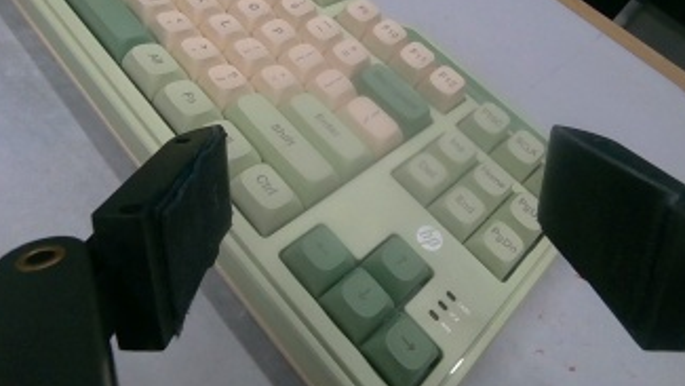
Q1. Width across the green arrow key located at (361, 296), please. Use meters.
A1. 0.016 metres.

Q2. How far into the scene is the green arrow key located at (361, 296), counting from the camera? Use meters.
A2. 0.140 metres.

